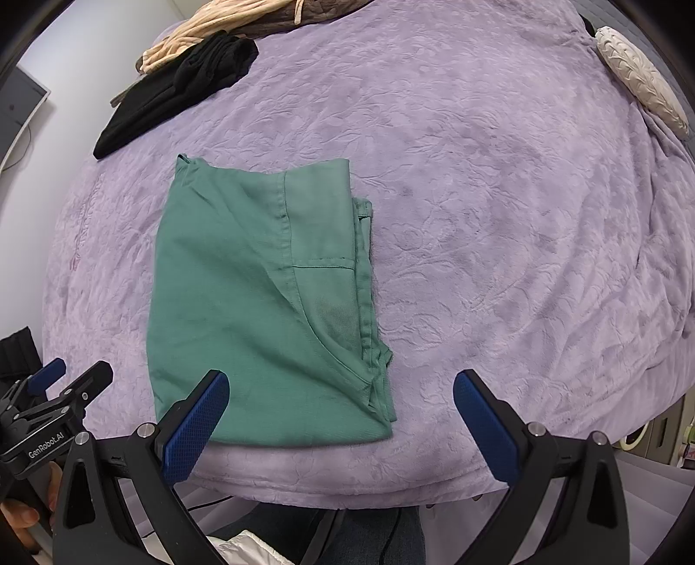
- What's the camera depth reading for the spot at (523, 298) in millimeters? Digits only.
= 238
- What's the distance to the spot at (158, 435) from the camera position in millimeters? Digits only.
= 61
- Find a bed. Give the pixel, then the depth in millimeters. Write 'missing' for anything that's not in the picture.
= (499, 217), 264 mm
- camera to the green garment seen at (265, 304) distance pls
I need it in millimeters. Digits only. Write 'missing' for anything that's not in the picture.
= 235
- Point to the folded black garment. Write 'missing' for anything that's not in the picture.
= (173, 95)
